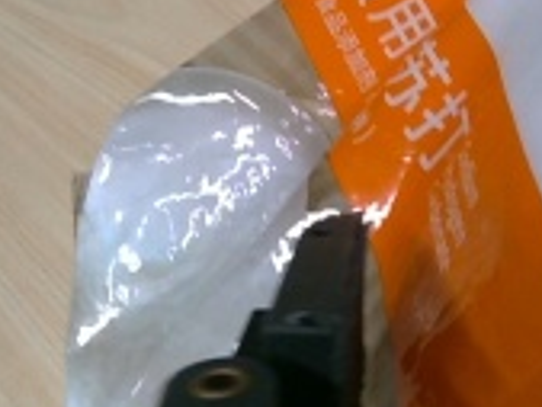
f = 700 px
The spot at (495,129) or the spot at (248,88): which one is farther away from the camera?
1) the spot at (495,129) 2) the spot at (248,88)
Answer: 2
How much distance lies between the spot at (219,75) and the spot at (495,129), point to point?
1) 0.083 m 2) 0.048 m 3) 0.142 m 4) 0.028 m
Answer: 1
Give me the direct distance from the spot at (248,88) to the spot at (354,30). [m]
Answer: 0.026 m
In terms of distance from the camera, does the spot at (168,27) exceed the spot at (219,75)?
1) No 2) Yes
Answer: 2
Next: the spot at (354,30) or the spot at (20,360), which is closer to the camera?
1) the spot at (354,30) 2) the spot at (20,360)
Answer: 1
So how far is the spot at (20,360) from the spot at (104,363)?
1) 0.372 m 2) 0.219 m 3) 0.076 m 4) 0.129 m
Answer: 3
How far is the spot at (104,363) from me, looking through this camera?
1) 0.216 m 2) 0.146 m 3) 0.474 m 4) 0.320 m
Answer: 2
